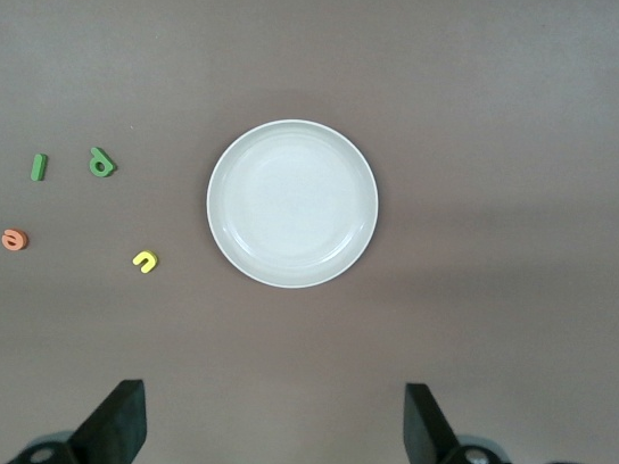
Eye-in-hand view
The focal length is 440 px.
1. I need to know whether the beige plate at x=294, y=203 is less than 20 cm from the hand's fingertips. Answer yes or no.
no
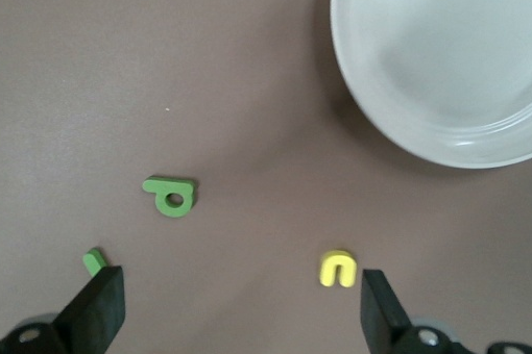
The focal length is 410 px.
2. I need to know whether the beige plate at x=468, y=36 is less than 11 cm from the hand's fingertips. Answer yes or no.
no
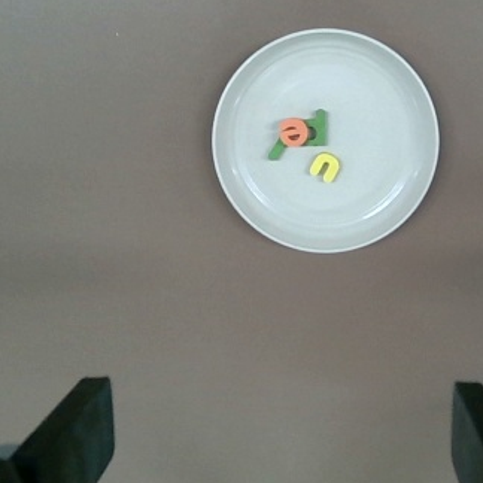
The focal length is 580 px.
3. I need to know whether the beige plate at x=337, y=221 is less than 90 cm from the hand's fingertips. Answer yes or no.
yes
